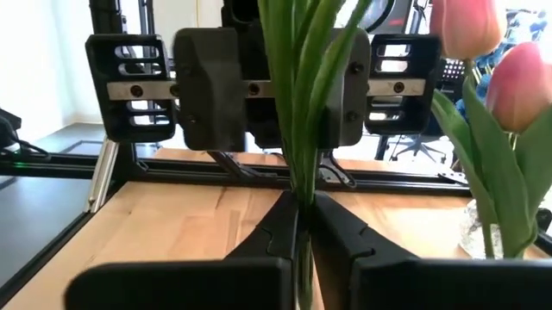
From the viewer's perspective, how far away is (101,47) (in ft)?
0.44

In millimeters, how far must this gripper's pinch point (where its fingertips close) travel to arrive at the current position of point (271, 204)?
413

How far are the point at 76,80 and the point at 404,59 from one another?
387.4 cm

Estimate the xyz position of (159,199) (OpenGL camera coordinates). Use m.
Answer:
(-0.219, -0.077, -0.498)

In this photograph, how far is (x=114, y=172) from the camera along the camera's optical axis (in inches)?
20.51

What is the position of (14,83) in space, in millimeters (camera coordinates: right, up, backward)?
(-2431, 665, -2525)

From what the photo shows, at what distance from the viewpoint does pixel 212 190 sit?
543mm

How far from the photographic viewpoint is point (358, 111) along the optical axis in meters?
0.14

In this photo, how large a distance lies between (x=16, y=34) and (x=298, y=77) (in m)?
3.48

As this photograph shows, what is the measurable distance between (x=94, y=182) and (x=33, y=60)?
124.15 inches

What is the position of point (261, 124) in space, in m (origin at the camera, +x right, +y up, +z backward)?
(-0.011, 0.018, -0.157)

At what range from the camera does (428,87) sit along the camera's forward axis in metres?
0.16

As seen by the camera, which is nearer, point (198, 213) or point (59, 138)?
point (198, 213)

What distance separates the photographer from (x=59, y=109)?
3.08 metres

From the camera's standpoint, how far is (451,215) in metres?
0.53

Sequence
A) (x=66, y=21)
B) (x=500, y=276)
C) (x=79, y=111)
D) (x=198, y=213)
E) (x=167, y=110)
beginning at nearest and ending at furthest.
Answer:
1. (x=500, y=276)
2. (x=167, y=110)
3. (x=198, y=213)
4. (x=66, y=21)
5. (x=79, y=111)

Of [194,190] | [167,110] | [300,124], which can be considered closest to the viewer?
[300,124]

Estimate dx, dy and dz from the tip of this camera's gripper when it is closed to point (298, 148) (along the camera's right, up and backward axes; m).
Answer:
(-0.005, 0.021, 0.014)

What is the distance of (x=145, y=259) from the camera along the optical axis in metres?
0.36

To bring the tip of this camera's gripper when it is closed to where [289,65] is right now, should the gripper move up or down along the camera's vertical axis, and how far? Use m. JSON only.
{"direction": "up", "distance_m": 0.048}

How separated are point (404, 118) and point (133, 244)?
386 mm

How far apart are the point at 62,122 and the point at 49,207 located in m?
3.48

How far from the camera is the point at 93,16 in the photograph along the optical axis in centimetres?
43.6

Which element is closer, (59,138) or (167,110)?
(167,110)

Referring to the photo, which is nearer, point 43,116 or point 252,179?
point 252,179

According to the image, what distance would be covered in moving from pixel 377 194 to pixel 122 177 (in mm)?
508

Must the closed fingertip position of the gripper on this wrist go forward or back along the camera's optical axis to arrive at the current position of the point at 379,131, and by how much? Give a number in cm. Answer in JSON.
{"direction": "forward", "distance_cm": 5.5}
